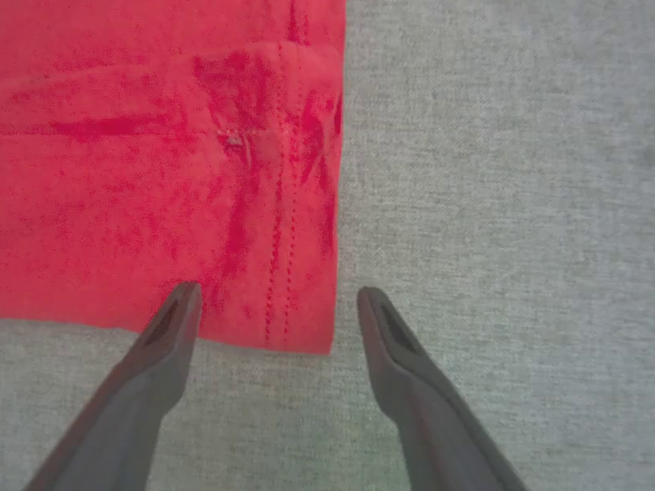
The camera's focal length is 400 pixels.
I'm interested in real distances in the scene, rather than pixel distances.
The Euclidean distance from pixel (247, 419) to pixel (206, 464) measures 19 mm.
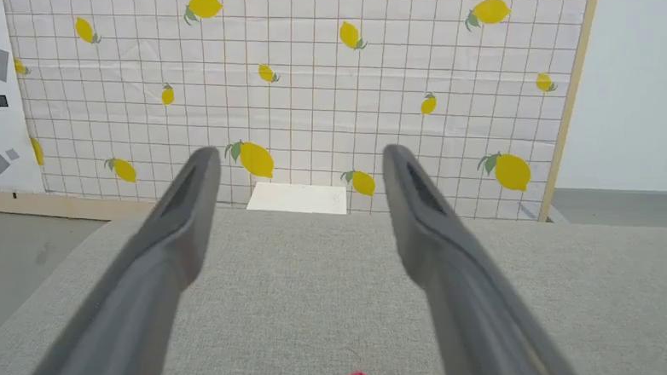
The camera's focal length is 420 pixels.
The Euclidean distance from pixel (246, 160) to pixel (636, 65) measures 996 mm.
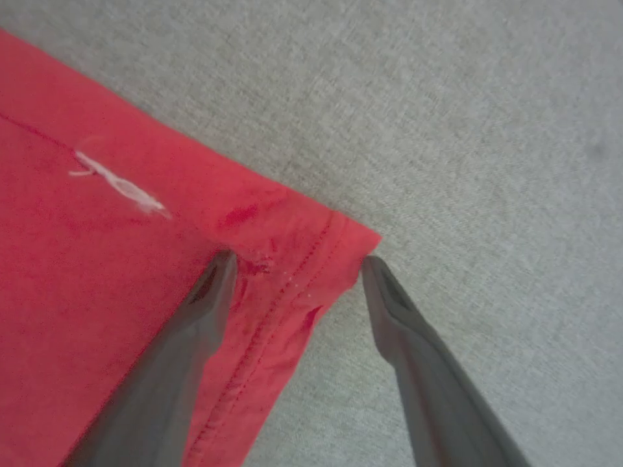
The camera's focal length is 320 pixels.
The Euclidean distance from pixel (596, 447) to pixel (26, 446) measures 256 mm.
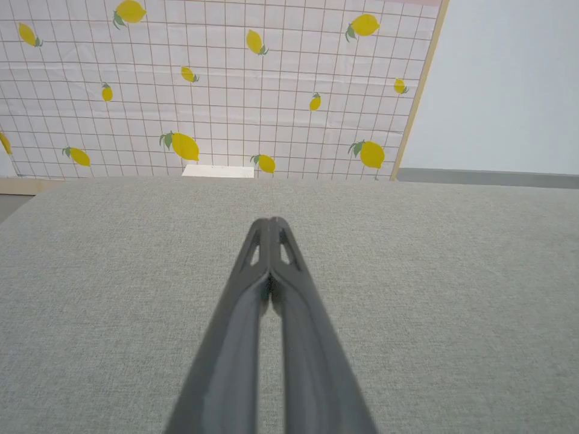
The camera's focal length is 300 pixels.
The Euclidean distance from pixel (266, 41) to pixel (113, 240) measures 679 mm.
